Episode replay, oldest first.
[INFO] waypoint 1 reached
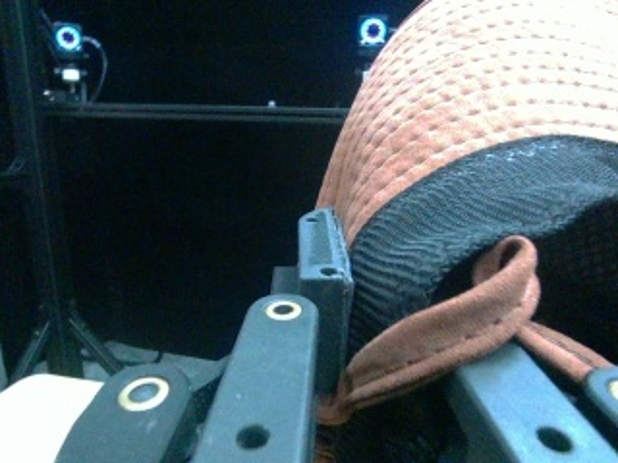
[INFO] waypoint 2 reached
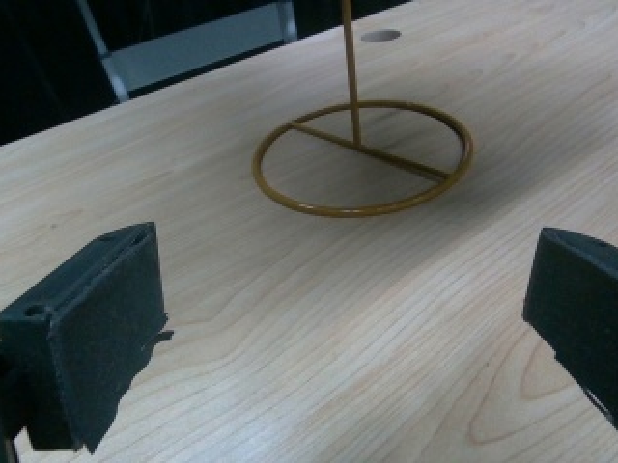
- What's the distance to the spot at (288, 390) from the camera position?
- 0.18 m.
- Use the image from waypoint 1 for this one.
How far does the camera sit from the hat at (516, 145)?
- 0.08 m.
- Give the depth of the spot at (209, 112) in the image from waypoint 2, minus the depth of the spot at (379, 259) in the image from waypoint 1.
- 0.33 m.
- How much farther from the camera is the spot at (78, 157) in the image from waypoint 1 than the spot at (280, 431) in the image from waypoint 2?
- 1.24 m.
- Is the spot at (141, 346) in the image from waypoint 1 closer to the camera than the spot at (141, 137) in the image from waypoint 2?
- No.
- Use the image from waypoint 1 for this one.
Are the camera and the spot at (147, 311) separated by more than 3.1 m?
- No.
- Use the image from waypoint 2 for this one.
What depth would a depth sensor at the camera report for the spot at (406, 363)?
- 0.18 m.
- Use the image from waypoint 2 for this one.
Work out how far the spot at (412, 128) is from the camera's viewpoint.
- 0.33 m.
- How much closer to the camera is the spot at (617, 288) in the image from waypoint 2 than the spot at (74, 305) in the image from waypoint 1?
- 1.34 m.
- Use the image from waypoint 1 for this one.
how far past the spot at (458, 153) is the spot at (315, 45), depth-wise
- 1.16 m.
